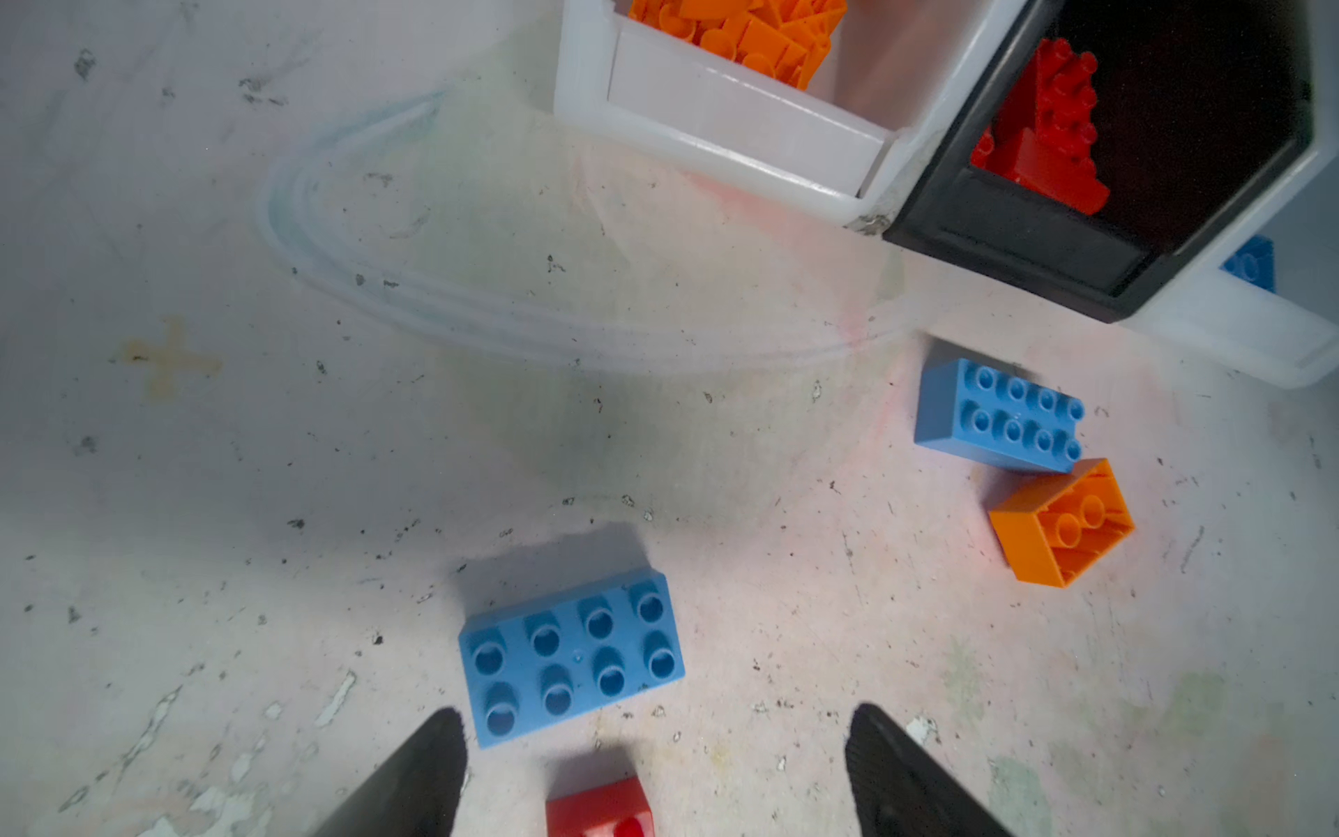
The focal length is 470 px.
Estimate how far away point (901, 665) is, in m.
0.19
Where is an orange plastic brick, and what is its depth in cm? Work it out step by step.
Pixel: (1062, 521)
Edges: (1005, 552), (1123, 500)
Span in pixels = √((1123 - 1005)² + (552 - 500)²) = 129 px
Actual span ≈ 5.4 cm
Depth = focal length · actual span / span in pixels = 470 · 5.4 / 129 = 19.7 cm
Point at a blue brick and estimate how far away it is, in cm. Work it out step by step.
Pixel: (560, 655)
Edges: (467, 686), (675, 626)
Span in pixels = √((675 - 467)² + (686 - 626)²) = 216 px
Actual span ≈ 6.2 cm
Depth = focal length · actual span / span in pixels = 470 · 6.2 / 216 = 13.5 cm
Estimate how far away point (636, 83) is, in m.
0.14
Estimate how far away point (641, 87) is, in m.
0.14
